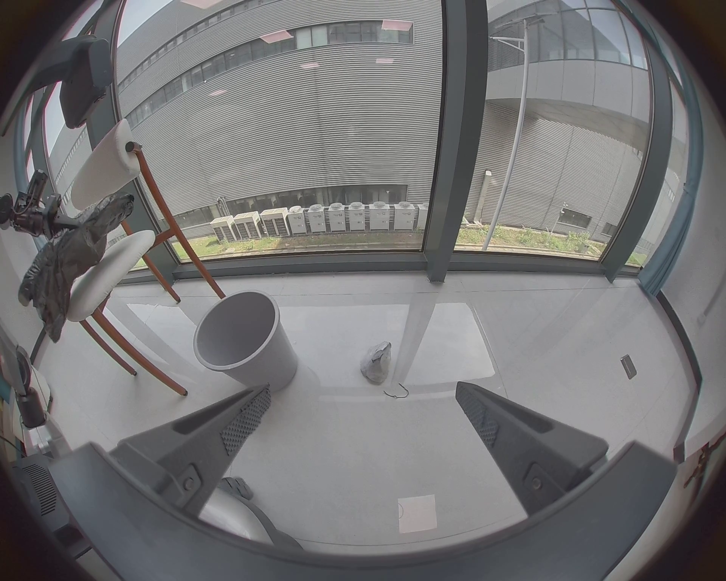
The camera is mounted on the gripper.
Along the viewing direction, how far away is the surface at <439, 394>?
49.9 cm

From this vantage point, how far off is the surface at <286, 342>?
47.7 cm

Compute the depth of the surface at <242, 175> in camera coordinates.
63.9 cm

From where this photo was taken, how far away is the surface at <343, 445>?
41.8 cm

